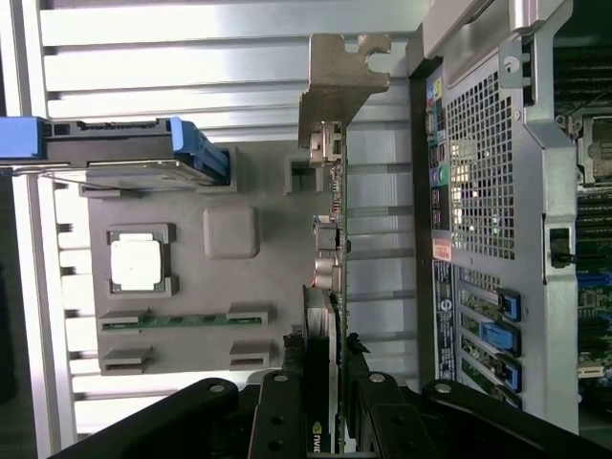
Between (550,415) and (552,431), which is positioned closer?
(552,431)

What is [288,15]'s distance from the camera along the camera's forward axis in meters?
0.34

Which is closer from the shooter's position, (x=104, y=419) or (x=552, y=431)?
(x=552, y=431)

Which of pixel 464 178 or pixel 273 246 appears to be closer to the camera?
pixel 464 178

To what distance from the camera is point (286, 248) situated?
0.35 metres

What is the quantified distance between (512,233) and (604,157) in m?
0.20

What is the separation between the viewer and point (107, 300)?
1.116ft

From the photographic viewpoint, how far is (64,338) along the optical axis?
0.35m

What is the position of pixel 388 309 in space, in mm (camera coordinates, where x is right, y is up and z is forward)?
(79, -71, 357)

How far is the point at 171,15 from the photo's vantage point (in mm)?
340

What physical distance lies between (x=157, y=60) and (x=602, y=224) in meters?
0.43

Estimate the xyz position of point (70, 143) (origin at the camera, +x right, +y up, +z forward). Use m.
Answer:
(-0.118, 0.045, 0.188)

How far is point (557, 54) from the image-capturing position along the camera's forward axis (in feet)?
1.07

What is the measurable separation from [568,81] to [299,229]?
27.1cm

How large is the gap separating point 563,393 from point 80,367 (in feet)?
1.26

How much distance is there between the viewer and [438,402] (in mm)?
96

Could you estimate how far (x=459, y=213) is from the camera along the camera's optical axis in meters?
0.28
